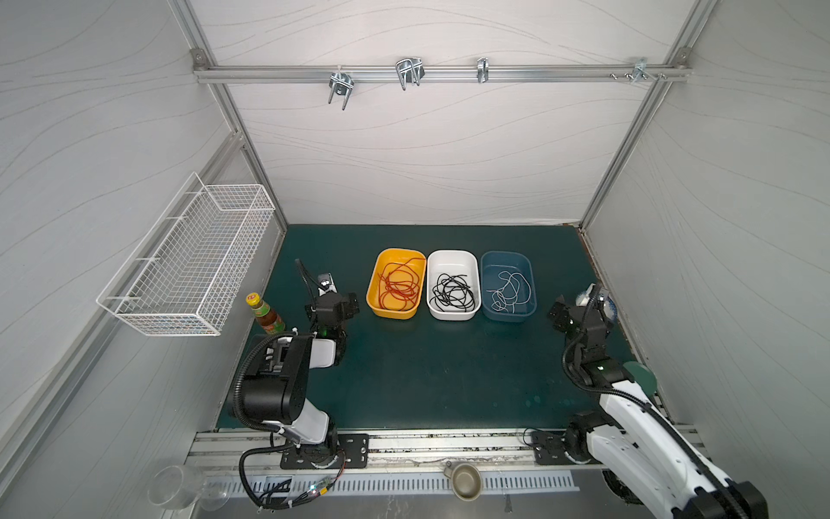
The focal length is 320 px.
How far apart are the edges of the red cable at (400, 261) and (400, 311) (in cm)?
17.8
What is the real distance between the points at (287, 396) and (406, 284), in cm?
63.4
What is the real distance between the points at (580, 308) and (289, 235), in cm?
104.3
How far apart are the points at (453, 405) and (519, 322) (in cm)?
32.5
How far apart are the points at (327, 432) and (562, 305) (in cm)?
59.4
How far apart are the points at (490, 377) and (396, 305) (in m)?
0.353
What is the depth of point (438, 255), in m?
1.061
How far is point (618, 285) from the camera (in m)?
1.124
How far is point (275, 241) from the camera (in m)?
1.215
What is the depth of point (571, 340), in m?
0.644
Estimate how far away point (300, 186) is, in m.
1.122
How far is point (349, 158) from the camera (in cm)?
104.6
